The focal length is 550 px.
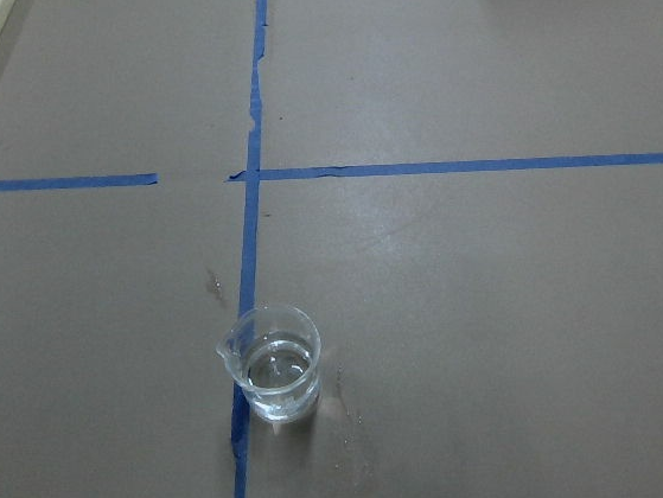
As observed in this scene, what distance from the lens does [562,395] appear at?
1.065ft

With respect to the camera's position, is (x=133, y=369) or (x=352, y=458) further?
(x=133, y=369)

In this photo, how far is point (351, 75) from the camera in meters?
0.472

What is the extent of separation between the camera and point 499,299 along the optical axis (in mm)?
359

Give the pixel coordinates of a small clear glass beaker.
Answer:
[274,364]

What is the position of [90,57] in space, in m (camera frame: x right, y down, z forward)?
(-0.210, -0.167, 0.489)

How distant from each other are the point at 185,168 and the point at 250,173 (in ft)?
0.164

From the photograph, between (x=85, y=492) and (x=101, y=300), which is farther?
(x=101, y=300)

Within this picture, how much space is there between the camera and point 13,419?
1.064ft

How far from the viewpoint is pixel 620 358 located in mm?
336

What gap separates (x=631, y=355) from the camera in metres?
0.337

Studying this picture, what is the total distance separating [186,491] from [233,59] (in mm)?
350

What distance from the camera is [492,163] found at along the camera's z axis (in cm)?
42.0

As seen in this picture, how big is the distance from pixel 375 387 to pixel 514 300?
0.361 ft

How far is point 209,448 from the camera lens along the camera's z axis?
12.33 inches

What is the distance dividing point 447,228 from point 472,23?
0.758ft

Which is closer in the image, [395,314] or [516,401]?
[516,401]

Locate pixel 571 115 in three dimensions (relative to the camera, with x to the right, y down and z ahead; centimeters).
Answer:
(19.5, -10.9, 44.4)
